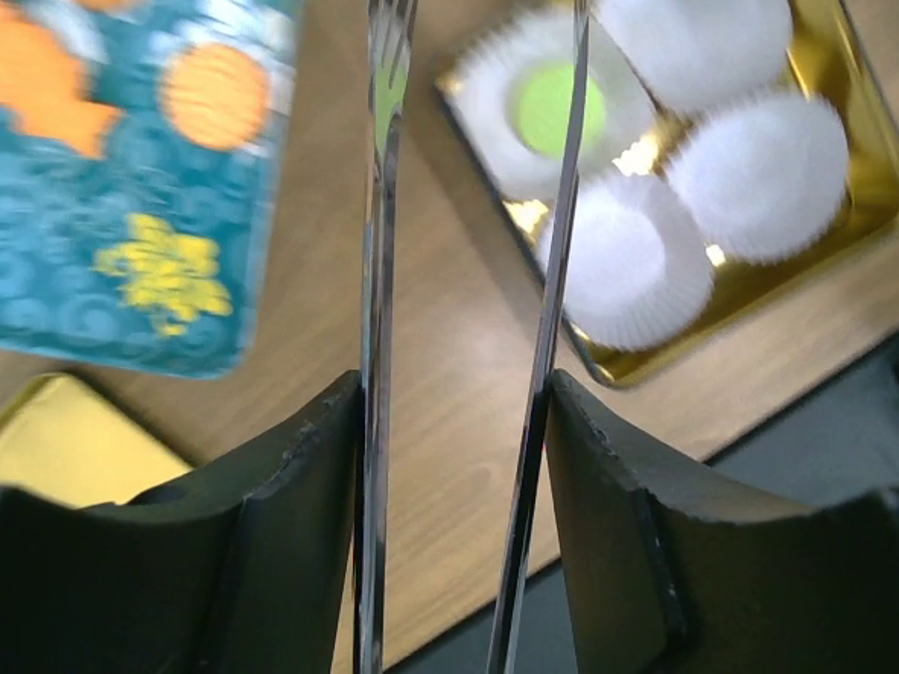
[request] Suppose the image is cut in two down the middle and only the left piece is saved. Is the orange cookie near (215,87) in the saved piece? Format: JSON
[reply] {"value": "yes"}
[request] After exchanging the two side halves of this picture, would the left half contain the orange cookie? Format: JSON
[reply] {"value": "no"}
